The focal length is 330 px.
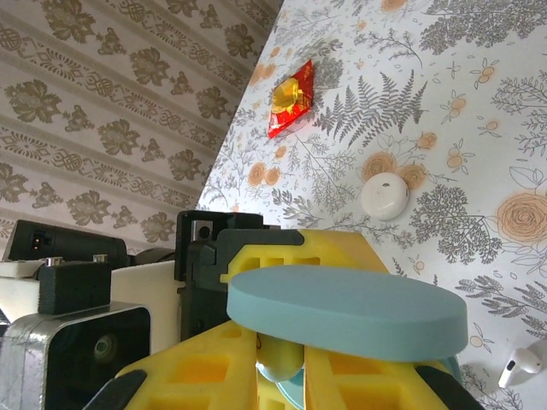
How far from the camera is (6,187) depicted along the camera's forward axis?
53.0cm

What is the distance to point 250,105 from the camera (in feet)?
2.001

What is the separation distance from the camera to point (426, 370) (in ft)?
0.204

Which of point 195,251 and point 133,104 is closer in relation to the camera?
point 195,251

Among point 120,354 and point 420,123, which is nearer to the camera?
point 120,354

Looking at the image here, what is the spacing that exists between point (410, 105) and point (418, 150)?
0.058 m

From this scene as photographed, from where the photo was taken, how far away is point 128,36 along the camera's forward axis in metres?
0.575

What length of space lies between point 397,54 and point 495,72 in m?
0.121

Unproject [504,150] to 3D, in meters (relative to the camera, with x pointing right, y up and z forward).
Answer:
(0.195, 0.046, 0.281)

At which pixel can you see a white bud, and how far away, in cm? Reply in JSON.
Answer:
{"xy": [522, 365], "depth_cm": 22.3}

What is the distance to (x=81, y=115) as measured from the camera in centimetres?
56.5

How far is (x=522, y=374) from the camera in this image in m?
0.231

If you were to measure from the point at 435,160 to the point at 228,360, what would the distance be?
1.028 ft

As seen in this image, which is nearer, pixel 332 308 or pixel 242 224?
pixel 332 308

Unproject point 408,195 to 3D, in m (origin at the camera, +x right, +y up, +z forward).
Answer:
(0.133, 0.010, 0.333)

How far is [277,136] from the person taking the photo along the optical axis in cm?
52.2

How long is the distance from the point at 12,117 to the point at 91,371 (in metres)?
0.570

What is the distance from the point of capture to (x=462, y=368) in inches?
10.12
